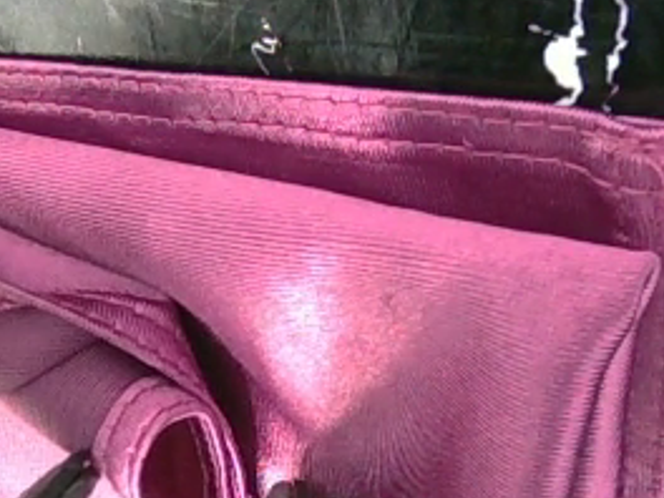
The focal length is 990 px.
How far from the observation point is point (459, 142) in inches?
4.04

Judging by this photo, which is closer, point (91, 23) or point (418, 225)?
point (418, 225)

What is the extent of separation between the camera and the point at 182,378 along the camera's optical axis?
128 millimetres

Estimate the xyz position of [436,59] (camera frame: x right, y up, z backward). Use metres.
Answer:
(0.010, 0.019, -0.102)

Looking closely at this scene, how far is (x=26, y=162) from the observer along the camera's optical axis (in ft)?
0.436

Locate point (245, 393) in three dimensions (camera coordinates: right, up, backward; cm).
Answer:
(-1.2, -2.0, -13.3)

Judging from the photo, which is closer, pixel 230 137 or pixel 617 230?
pixel 617 230

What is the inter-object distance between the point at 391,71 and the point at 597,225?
0.087 ft

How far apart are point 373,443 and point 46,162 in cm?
5.6

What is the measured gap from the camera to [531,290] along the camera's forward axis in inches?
3.81

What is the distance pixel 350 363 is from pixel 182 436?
1.19 inches

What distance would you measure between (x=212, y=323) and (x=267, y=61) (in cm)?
3.5

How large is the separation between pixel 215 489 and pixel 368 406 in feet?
0.108

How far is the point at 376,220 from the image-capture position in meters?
0.105

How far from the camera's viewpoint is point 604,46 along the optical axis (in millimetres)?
92

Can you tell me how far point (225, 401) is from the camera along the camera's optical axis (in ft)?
0.446

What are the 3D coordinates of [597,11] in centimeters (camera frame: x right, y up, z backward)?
(2.3, 2.1, -9.1)

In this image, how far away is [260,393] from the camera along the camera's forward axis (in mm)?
130

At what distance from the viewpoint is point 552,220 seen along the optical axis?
10.0 cm
